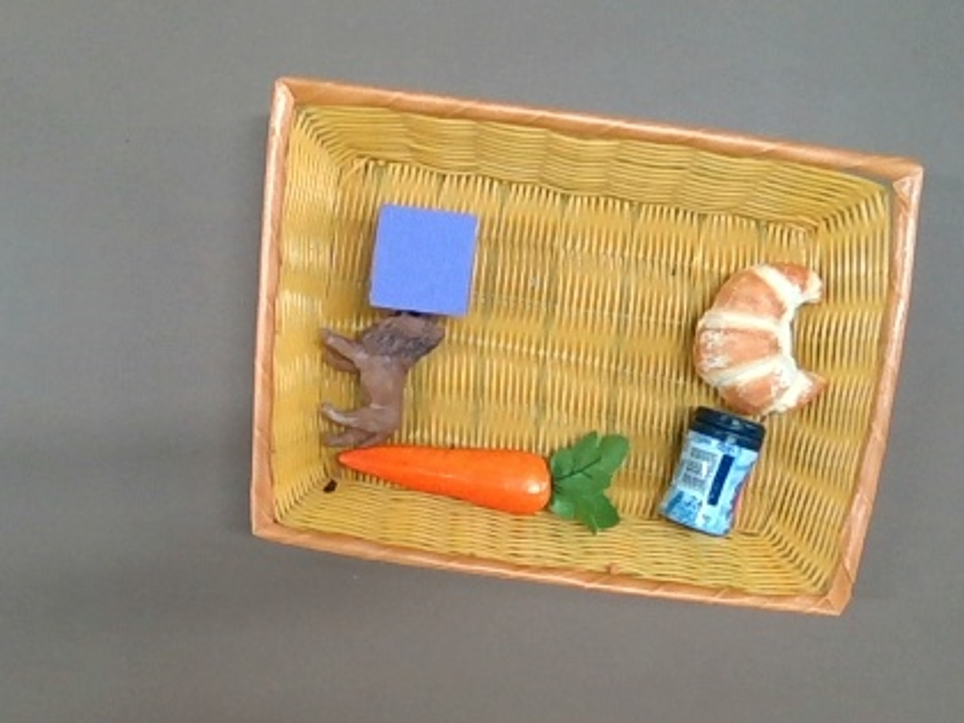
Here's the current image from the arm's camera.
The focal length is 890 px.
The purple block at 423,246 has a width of 5.8 cm.
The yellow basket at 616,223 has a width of 39.2 cm.
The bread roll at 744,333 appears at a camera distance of 56.0 cm.
